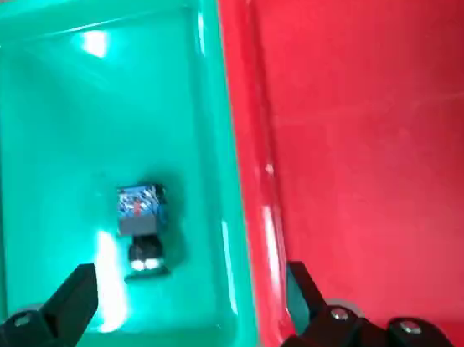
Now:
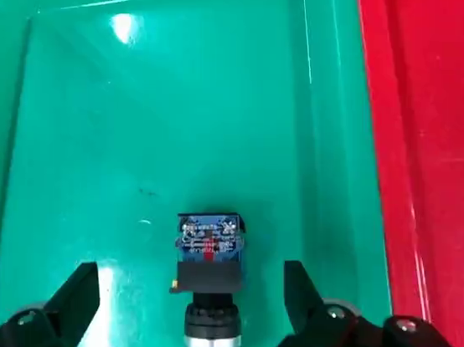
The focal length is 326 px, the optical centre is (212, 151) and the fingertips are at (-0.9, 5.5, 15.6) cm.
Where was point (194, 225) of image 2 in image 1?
[126, 194]
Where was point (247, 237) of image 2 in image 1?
[166, 196]
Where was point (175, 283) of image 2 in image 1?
[119, 232]
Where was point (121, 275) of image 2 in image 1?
[90, 232]
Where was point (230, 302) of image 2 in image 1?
[156, 238]
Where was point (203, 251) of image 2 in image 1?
[134, 210]
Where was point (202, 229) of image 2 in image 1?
[131, 196]
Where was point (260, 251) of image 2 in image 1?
[176, 203]
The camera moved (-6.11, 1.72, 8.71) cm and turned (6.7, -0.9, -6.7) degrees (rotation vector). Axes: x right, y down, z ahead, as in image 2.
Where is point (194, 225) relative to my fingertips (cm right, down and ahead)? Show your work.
In image 1: (126, 194)
Lens distortion: small
With the camera's turn undone = (126, 194) rotated by (-6.7, 0.9, 6.7) degrees = (123, 223)
Shift in x = 123 - 194 = -71 px
Pixels from centre = 123 - 212 = -89 px
Depth = (focal length * move right - pixels from centre * move ahead) / shift = (326 * (-6.11) - (-89) * 8.71) / (-71) = (-1991.86 - (-775.19)) / (-71) = -1216.67 / (-71) = 17.1 cm
Right of the camera = (x - centre x) * depth / focal length = (194 - 212) * 17.1 / 326 = -0.9 cm
Down from the camera = (y - centre y) * depth / focal length = (225 - 151) * 17.1 / 326 = 3.9 cm
Offset = (right, down, depth) - fingertips = (-0.9, 3.9, 17.1) - (-0.9, 5.5, 15.6) = (0.0, -1.6, 1.5) cm
Between the fingers? no
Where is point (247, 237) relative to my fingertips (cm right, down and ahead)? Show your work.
In image 1: (166, 196)
Lens distortion: small
With the camera's turn undone = (166, 196) rotated by (-6.7, 0.9, 6.7) degrees = (163, 230)
Shift in x = 163 - 247 = -84 px
Pixels from centre = 163 - 212 = -49 px
Depth = (focal length * move right - pixels from centre * move ahead) / shift = (326 * (-6.11) - (-49) * 8.71) / (-84) = (-1991.86 - (-426.79)) / (-84) = -1565.07 / (-84) = 18.6 cm
Right of the camera = (x - centre x) * depth / focal length = (247 - 212) * 18.6 / 326 = 2.0 cm
Down from the camera = (y - centre y) * depth / focal length = (237 - 151) * 18.6 / 326 = 4.9 cm
Offset = (right, down, depth) - fingertips = (2.0, 4.9, 18.6) - (-0.9, 5.5, 15.6) = (2.9, -0.6, 3.0) cm
Between the fingers? no
